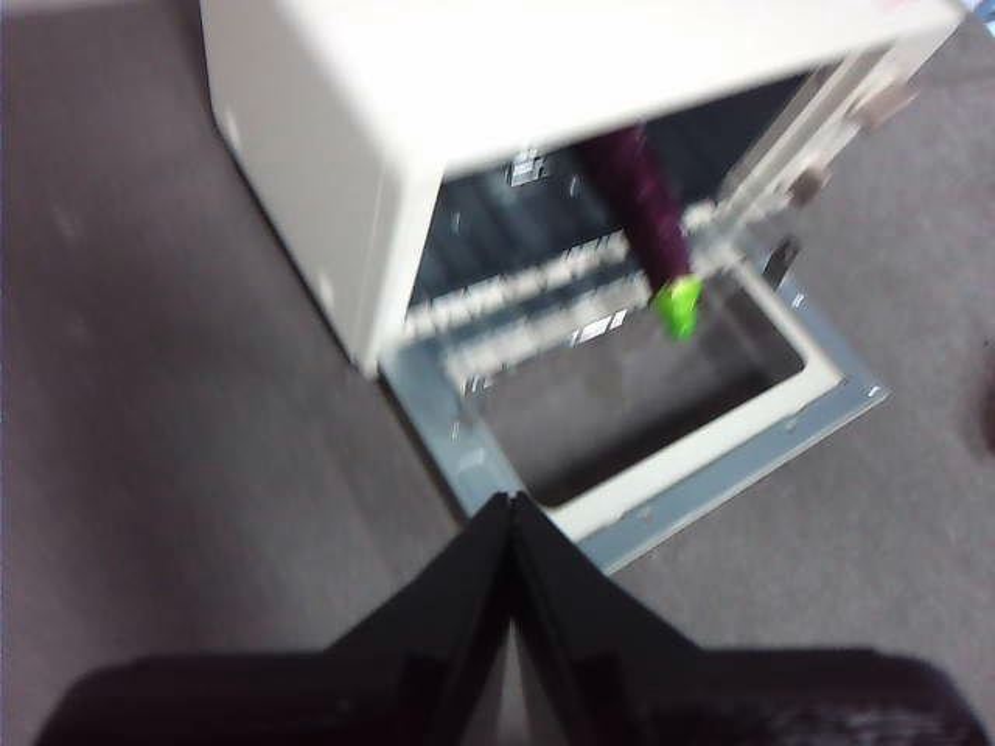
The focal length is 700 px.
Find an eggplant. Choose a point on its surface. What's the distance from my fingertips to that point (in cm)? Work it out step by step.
Where the fingertips would meet: pixel (514, 543), depth: about 12.3 cm
Eggplant: pixel (652, 202), depth: about 39.2 cm
Forward = object depth - fingertip depth = 39.2 - 12.3 = 26.9 cm
Right of the fingertips: about 7.8 cm
Down from the fingertips: about -12.5 cm
Total distance = sqrt(forward^2 + right^2 + down^2) = sqrt(26.9^2 + 7.8^2 + (-12.5)^2) = 30.7 cm
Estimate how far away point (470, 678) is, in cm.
8.4
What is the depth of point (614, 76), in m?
0.285
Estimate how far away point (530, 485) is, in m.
0.425
